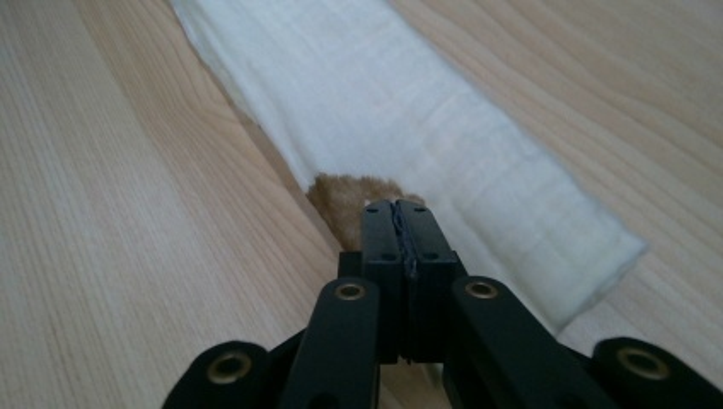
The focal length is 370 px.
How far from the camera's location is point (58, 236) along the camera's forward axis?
0.128 meters

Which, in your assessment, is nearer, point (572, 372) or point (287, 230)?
point (572, 372)

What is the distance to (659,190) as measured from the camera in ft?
0.415

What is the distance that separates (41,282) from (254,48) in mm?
115

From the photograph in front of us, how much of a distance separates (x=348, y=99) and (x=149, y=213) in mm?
82

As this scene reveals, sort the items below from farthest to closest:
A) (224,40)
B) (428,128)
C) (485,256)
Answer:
(224,40), (428,128), (485,256)

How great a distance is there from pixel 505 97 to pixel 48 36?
20.7cm

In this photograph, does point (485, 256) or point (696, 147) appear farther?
point (696, 147)

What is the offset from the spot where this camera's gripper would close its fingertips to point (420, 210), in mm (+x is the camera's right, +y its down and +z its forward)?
(6, -5, -19)

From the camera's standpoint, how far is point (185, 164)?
138mm

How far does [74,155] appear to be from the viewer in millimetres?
142

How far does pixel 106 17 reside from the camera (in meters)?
0.175

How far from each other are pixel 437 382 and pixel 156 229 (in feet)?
0.338

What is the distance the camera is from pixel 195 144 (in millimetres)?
142

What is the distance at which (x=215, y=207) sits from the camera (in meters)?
0.130

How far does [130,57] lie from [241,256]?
0.368ft

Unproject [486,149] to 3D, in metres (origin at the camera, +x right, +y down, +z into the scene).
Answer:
(0.039, -0.017, 0.114)

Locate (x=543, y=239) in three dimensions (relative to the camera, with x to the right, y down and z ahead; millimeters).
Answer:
(48, 9, 97)

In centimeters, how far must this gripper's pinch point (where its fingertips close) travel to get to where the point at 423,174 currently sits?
1.9

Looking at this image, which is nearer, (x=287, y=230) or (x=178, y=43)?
(x=287, y=230)

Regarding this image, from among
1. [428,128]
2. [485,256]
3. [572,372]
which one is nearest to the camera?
[572,372]

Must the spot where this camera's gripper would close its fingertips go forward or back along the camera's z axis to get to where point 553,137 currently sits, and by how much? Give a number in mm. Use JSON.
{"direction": "forward", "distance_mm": 25}

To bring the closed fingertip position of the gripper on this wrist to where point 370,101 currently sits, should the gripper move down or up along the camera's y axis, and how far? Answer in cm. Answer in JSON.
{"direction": "up", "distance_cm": 4.4}

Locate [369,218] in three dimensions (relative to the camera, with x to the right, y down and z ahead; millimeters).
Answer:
(2, 4, 90)

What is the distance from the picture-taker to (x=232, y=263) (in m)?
0.121

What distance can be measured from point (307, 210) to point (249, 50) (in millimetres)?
79

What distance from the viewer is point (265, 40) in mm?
159
